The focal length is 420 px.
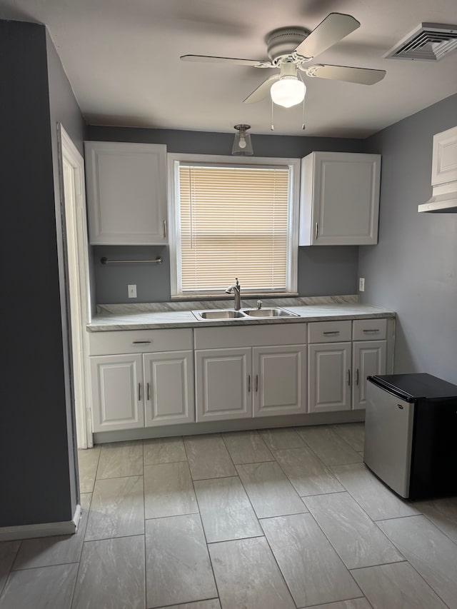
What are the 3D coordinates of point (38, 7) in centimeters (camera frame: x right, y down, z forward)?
(-76, -119, 169)

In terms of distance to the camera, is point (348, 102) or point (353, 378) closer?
point (348, 102)

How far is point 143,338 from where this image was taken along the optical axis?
2986 millimetres

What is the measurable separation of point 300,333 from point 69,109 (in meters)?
2.13

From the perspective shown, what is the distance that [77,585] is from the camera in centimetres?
177

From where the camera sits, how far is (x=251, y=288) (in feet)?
12.4

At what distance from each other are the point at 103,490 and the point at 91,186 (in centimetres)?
204

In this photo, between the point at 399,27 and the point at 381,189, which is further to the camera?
the point at 381,189

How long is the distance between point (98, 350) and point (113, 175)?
1.28 meters

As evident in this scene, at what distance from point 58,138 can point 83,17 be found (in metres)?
0.53

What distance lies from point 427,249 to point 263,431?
1790 mm

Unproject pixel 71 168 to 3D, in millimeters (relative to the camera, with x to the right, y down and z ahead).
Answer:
(-1032, -889, 2771)

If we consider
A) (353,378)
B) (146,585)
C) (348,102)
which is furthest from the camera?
(353,378)

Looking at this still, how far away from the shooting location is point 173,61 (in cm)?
216

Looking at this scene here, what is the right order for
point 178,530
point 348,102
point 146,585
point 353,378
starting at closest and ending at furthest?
point 146,585, point 178,530, point 348,102, point 353,378

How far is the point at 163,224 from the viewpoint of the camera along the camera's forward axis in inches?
127

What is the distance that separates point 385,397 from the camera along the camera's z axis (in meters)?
2.47

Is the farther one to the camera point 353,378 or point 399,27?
point 353,378

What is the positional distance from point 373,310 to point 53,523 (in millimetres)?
2666

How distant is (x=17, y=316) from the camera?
76.4 inches

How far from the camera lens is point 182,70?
2.28 m

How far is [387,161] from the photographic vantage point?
3.42m

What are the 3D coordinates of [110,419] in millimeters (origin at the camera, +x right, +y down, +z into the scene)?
(-838, 815, 2998)
